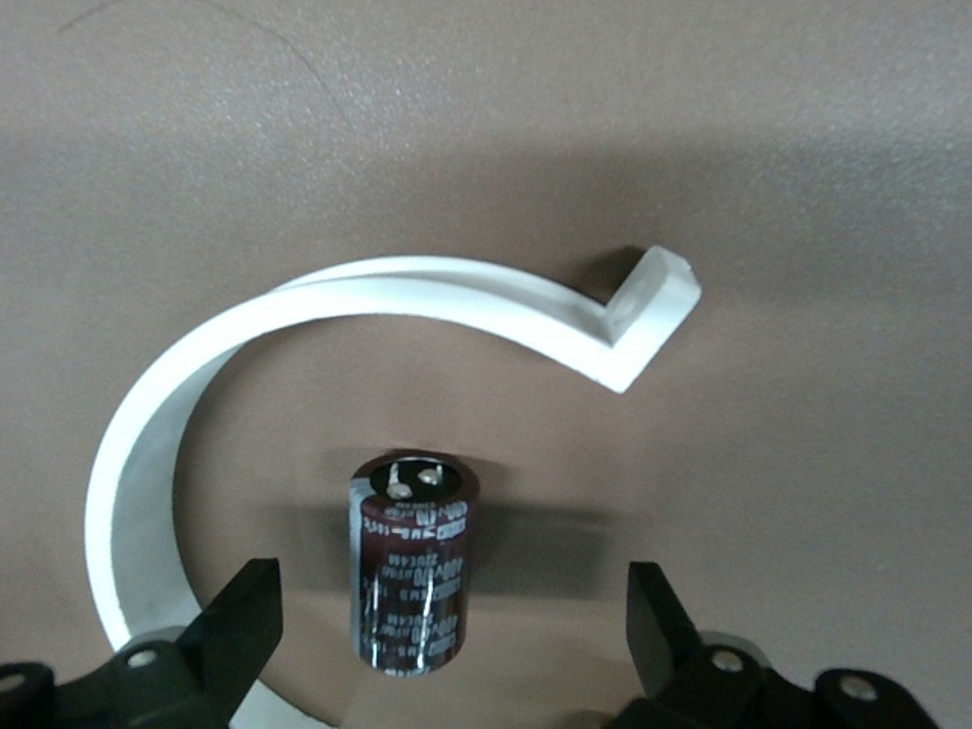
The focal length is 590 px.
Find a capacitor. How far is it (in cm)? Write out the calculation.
Location: (413, 500)
Endpoints: (414, 453), (414, 675)
Size in the image = 675 - 453 = 222 px
Actual size ≈ 5.2 cm
Depth = focal length · actual size / size in the image = 590 · 5.2 / 222 = 13.8 cm
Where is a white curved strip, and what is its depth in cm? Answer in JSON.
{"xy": [140, 585], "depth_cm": 15.2}
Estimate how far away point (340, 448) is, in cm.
15.3
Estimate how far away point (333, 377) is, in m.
0.147
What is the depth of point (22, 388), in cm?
15.4
